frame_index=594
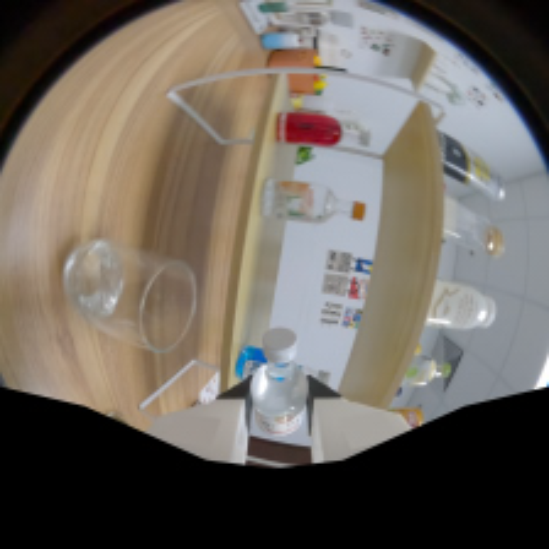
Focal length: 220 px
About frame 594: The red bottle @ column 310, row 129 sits 0.174 m from the camera.
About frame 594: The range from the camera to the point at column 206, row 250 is 0.429 m.
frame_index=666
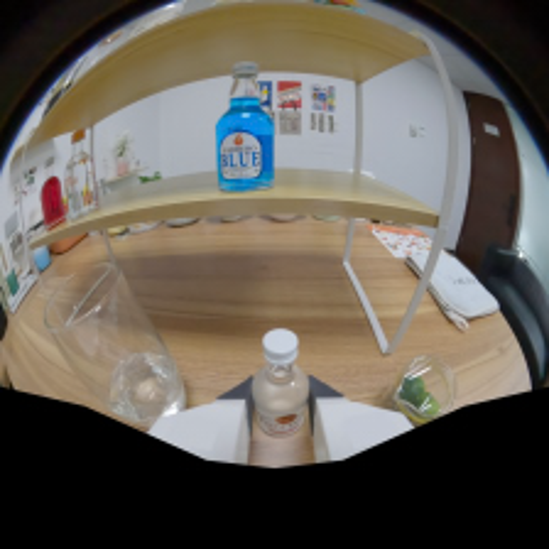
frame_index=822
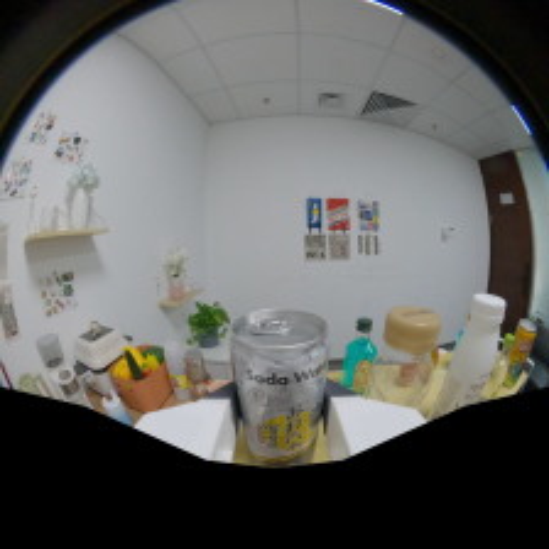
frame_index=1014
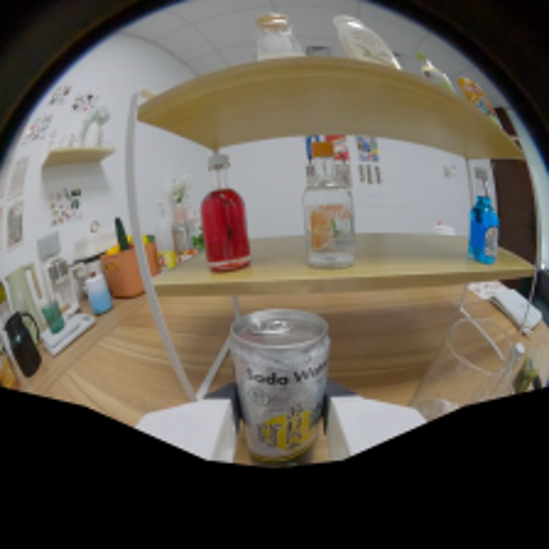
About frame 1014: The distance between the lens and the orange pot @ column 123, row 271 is 0.525 m.
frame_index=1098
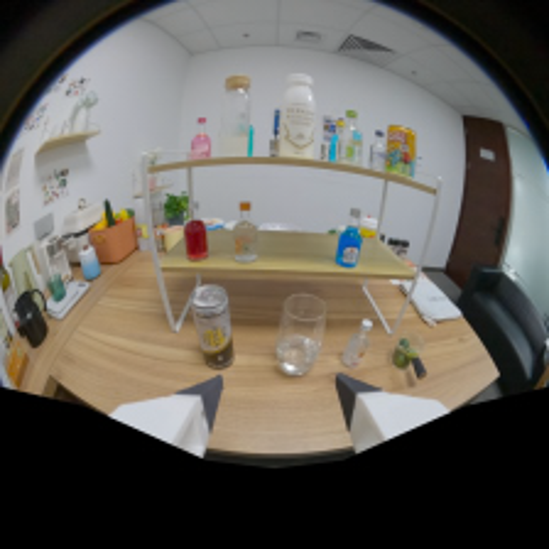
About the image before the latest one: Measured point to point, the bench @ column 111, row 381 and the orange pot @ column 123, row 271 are 0.397 m apart.
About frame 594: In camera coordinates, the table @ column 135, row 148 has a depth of 0.178 m.
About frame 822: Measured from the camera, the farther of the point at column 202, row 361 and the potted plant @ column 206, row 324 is the potted plant @ column 206, row 324.
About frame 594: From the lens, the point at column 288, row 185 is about 0.181 m away.
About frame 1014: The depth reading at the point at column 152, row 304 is 0.166 m.
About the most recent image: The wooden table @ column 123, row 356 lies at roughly 0.328 m from the camera.
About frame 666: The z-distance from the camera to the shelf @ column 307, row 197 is 0.117 m.
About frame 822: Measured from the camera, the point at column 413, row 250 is 1.796 m away.
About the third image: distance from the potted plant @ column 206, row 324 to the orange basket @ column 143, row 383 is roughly 0.809 m
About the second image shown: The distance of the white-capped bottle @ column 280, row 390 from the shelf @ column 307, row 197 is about 0.107 m.
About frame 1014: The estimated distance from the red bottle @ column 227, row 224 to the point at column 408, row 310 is 0.388 m.
